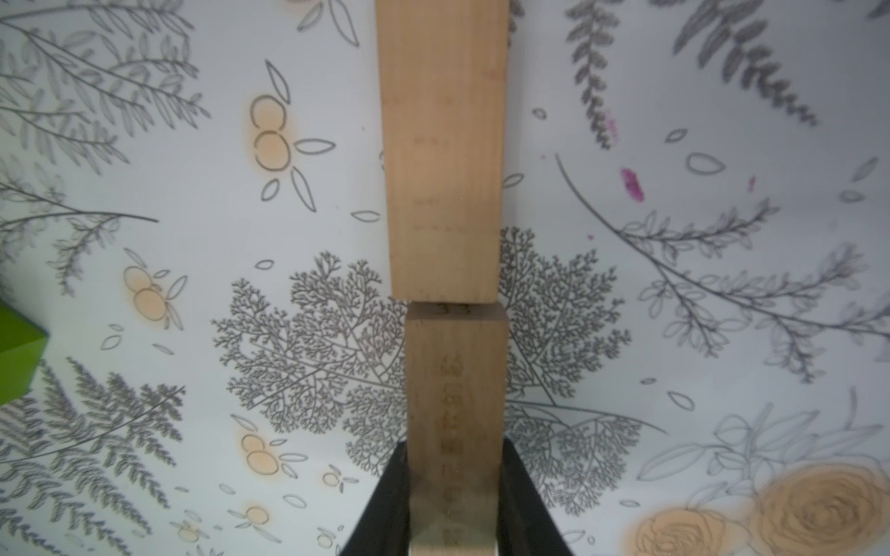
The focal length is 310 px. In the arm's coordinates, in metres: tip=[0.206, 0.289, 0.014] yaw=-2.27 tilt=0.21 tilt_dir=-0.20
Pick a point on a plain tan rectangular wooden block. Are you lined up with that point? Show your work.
Plain tan rectangular wooden block: at (440, 39)
Going straight down, the gripper lands at: (451, 457)
Gap right in the picture ≈ -0.001 m
Gap up in the picture ≈ 0.099 m
Picture right, in the arm's axes = (cos(yaw), sin(yaw)) = (cos(-2.27), sin(-2.27)) = (-0.644, -0.765)
Picture up, in the arm's axes = (-sin(yaw), cos(yaw)) = (0.765, -0.644)
Move = gap right * picture right + gap up * picture up = -0.001 * (-0.644, -0.765) + 0.099 * (0.765, -0.644) = (0.076, -0.063) m
Target = tip + move = (0.206, 0.289) + (0.076, -0.063) = (0.282, 0.226) m
Length of the move = sqrt(0.076^2 + (-0.063)^2) = 0.099 m
Lined up (within 0.02 m)? 0.099 >= 0.02, so no
